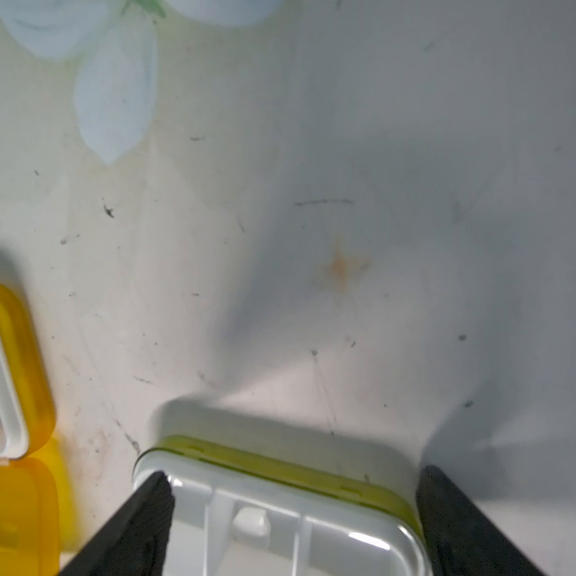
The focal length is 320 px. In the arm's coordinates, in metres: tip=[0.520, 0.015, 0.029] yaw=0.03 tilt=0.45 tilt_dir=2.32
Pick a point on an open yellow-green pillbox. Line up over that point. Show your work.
Open yellow-green pillbox: pixel (270, 528)
Where the gripper would land: (299, 455)
Gap right in the picture: about -0.009 m
Gap up in the picture: about -0.022 m
Picture right, in the arm's axes = (cos(yaw), sin(yaw)) = (cos(0.03), sin(0.03)) = (1.000, 0.030)
Picture up, in the arm's axes = (-sin(yaw), cos(yaw)) = (-0.030, 1.000)
Move = gap right * picture right + gap up * picture up = -0.009 * (1.000, 0.030) + (-0.022) * (-0.030, 1.000) = (-0.008, -0.022) m
New position = tip + move = (0.520, 0.015) + (-0.008, -0.022) = (0.512, -0.007) m
Length of the move = sqrt((-0.008)^2 + (-0.022)^2) = 0.023 m
Lined up already (within 0.02 m)? 0.023 >= 0.02, so no
